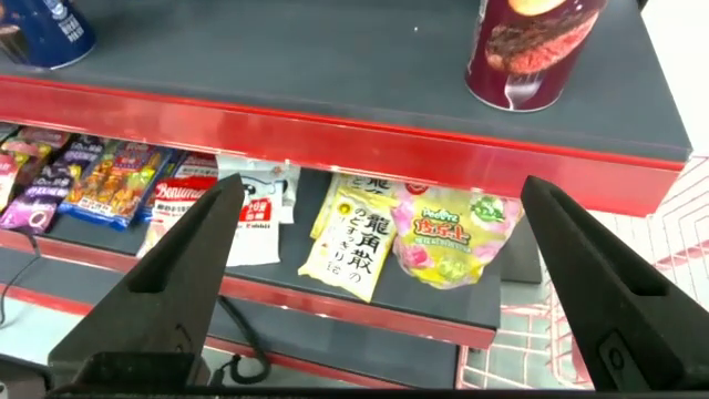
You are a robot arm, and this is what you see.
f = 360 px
Prompt: Could you tell me how far apart the spot at (440, 289) and the spot at (666, 293) really are, in centimetres?
Response: 53.7 cm.

Prompt: Which has the lower depth value, the spot at (440, 289) or the spot at (274, 95)?
Response: The spot at (274, 95).

Prompt: For the log: distance between the spot at (571, 116) and the spot at (437, 234), in centimetres?
Response: 30.3 cm.

Prompt: What's the z-distance of the spot at (439, 276) from the camera, in centimetres?
Response: 56.8 cm.

Prompt: depth of the spot at (571, 116)
Use centimetres.
Response: 23.2 cm.

Prompt: What's the distance to the spot at (44, 109) from the camera position, in centimetres?
Response: 30.0 cm.

